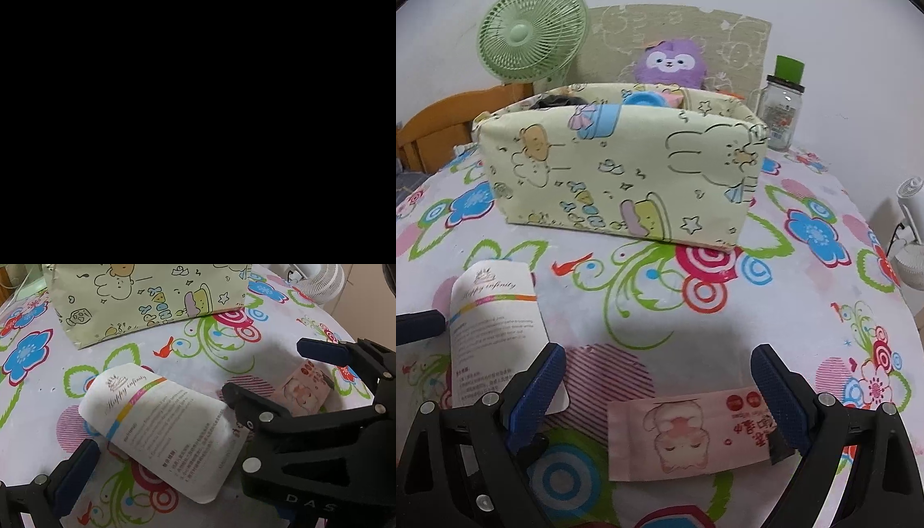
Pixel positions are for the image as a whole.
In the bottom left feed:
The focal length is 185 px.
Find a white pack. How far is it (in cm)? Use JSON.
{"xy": [160, 427], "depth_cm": 10.9}
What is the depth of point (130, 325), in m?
0.166
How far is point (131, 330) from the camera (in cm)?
17.3
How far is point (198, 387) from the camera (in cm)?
14.1
